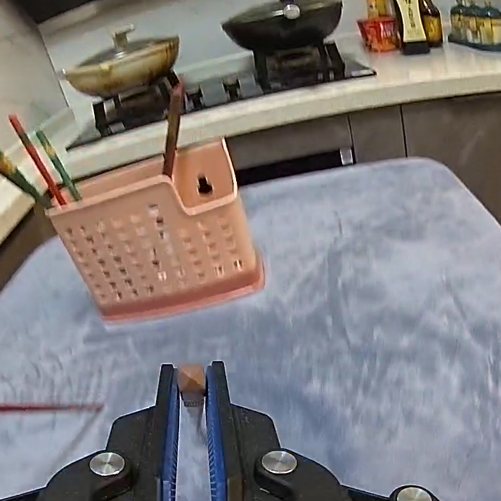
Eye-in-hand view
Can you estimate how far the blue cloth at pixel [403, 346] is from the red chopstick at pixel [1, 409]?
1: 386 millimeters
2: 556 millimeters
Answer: 1
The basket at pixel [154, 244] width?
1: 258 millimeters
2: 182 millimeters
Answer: 2
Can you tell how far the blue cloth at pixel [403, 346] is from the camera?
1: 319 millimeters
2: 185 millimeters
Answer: 1
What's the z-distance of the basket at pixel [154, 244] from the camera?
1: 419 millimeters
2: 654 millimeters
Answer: 1
